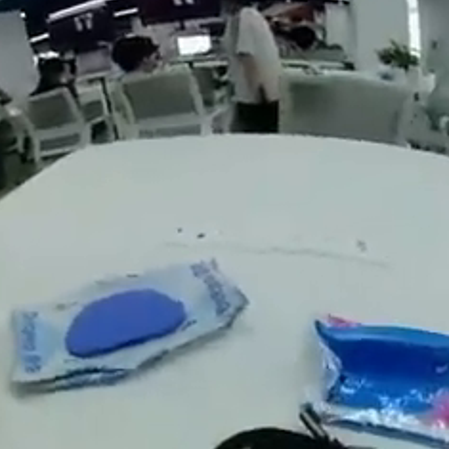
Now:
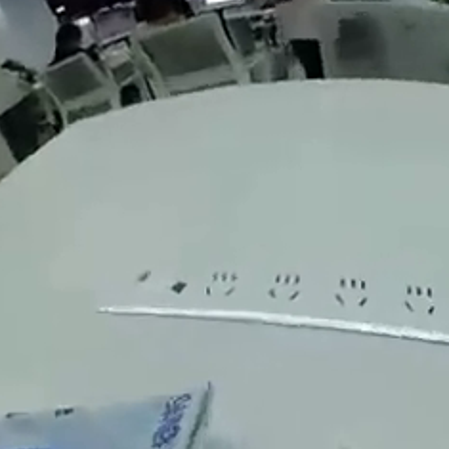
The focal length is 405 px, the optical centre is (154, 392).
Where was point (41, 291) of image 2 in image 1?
[102, 238]
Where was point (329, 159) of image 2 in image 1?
[283, 182]
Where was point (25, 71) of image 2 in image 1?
[3, 97]
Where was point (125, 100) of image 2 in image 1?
[93, 135]
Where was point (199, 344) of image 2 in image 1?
[219, 257]
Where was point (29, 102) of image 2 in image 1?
[0, 128]
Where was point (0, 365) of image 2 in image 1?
[85, 271]
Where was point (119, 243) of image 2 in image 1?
[154, 217]
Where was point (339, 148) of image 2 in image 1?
[289, 176]
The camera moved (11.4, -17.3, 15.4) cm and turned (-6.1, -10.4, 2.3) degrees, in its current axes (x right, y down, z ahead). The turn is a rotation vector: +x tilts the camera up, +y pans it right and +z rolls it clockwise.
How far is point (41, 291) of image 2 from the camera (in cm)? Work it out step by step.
Match in image 1: (102, 238)
Lens distortion: too large to triangulate
Depth by eye ≈ 34.5 cm
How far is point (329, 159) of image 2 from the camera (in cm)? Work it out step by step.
Match in image 1: (283, 182)
Lens distortion: too large to triangulate
Depth by eye ≈ 32.2 cm
